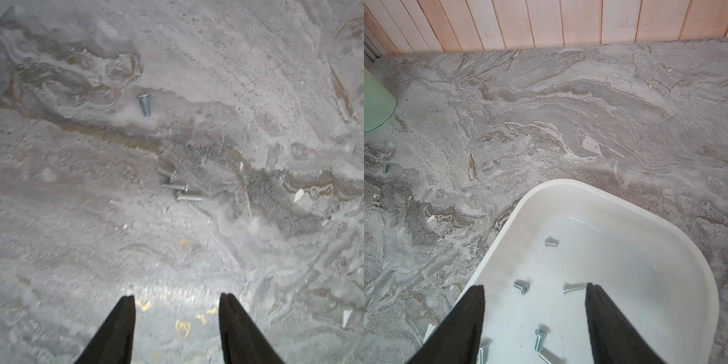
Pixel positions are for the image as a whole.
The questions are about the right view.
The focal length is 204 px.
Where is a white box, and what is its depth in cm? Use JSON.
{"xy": [573, 183], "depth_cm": 20.2}
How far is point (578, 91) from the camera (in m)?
0.353
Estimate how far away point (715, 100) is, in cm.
28.0
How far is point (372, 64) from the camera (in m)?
0.652
